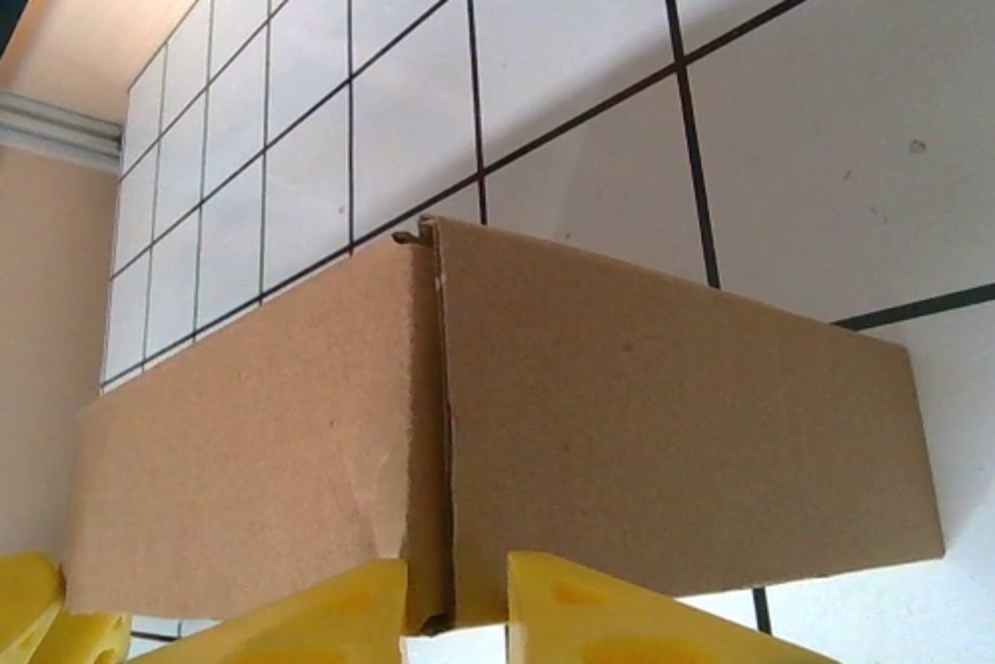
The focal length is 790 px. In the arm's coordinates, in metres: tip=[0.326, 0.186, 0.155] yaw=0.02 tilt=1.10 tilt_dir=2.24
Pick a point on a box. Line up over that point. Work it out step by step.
Box: pixel (470, 395)
Where the gripper would land: (462, 599)
Offset right in the image ≈ 0.003 m
Offset up in the image ≈ 0.024 m
Image right, in the arm's axes = (cos(yaw), sin(yaw)) = (cos(0.02), sin(0.02)) = (1.000, 0.020)
Image up, in the arm's axes = (-sin(yaw), cos(yaw)) = (-0.020, 1.000)
Move = offset right × image right + offset up × image up = 0.003 × (1.000, 0.020) + 0.024 × (-0.020, 1.000) = (0.003, 0.024) m
Target = tip + move = (0.326, 0.186) + (0.003, 0.024) = (0.329, 0.210) m
Distance to move = √(0.003² + 0.024²) = 0.024 m
Lined up already (within 0.02 m)? 0.024 ≥ 0.02, so no
